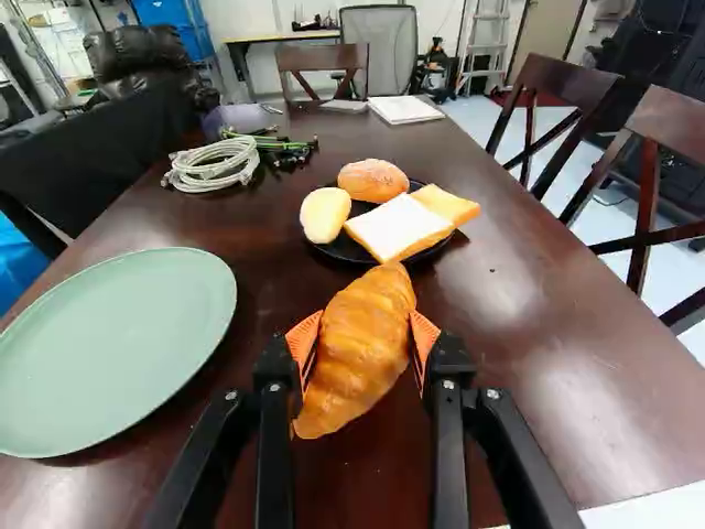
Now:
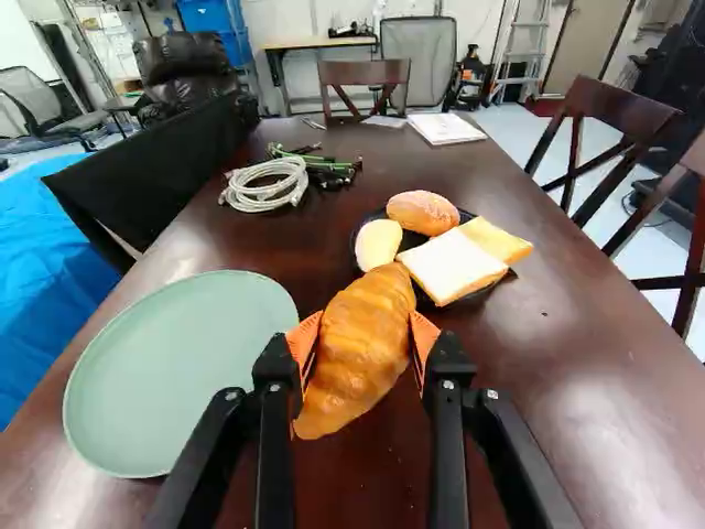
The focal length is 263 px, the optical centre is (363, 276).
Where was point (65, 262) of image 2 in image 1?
[6, 263]
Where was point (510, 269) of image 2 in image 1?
[458, 230]
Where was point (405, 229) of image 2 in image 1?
[355, 199]
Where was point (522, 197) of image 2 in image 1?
[477, 169]
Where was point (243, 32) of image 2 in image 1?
[203, 26]
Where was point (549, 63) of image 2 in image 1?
[511, 55]
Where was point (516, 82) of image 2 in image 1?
[481, 74]
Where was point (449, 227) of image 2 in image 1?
[398, 193]
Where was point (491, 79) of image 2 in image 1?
[457, 72]
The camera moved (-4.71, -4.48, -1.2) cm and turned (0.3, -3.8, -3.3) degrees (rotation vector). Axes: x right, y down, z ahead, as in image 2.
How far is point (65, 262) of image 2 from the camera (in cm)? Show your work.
In image 1: (6, 263)
Lens distortion: too large to triangulate
Depth ≈ 78.4 cm
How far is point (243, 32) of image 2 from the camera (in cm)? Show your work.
In image 1: (203, 26)
Lens distortion: too large to triangulate
Depth ≈ 277.7 cm
